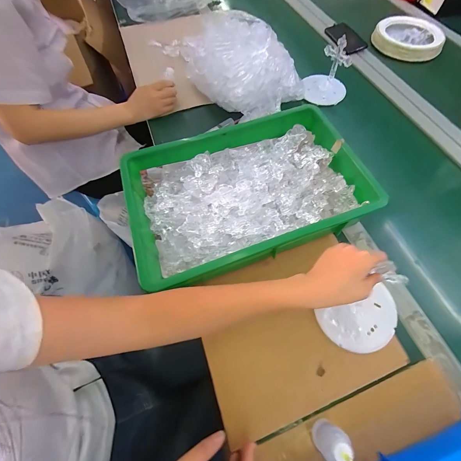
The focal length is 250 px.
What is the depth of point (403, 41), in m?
0.787
